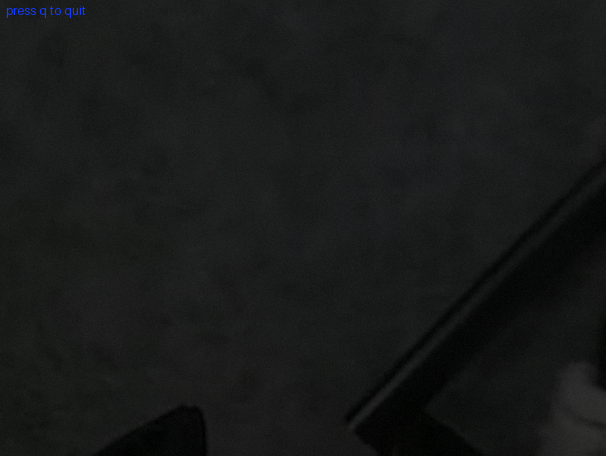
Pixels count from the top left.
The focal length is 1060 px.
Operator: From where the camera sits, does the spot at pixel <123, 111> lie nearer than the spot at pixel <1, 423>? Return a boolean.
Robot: True
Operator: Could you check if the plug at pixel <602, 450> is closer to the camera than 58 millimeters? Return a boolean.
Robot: False
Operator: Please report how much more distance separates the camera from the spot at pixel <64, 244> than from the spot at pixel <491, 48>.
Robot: 30 millimeters
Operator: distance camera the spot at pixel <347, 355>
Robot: 126 millimeters
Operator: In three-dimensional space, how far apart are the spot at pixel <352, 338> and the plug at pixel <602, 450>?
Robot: 31 millimeters
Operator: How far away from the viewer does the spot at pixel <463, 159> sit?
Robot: 110 millimeters
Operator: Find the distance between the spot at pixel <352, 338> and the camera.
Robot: 125 millimeters
